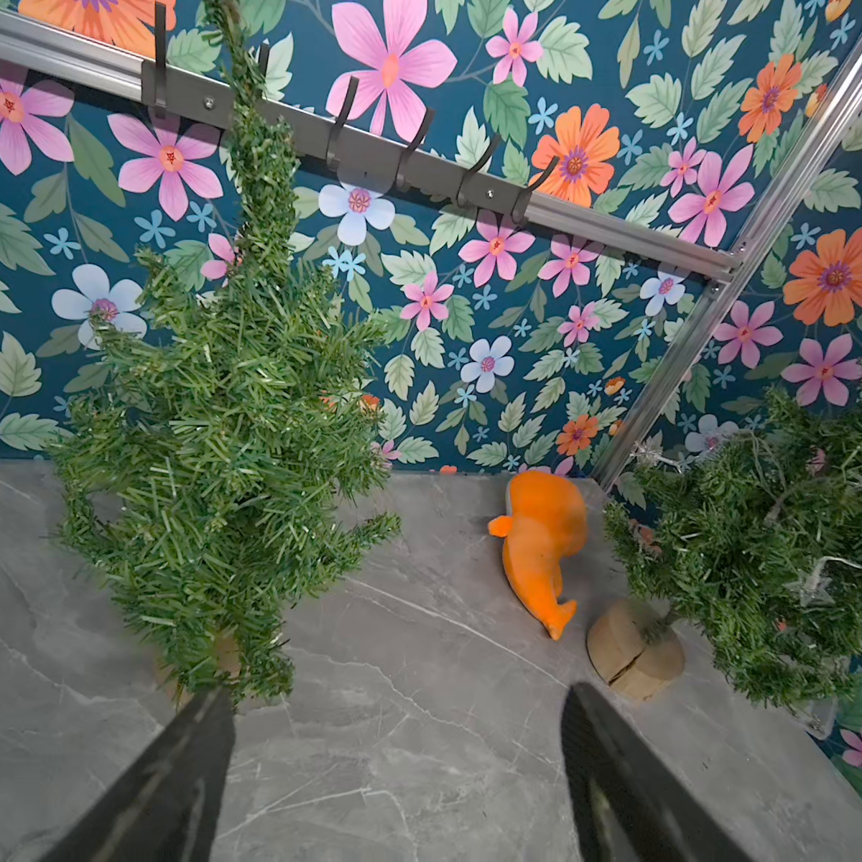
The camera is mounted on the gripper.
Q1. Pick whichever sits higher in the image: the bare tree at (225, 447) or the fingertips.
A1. The bare tree at (225, 447)

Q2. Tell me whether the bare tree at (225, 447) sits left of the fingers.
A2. Yes

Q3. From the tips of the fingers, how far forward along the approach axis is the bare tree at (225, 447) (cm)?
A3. 15.7cm

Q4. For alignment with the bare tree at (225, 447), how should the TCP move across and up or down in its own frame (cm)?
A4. Left by 9.3cm, down by 2.9cm

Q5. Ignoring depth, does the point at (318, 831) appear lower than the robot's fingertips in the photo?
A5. Yes

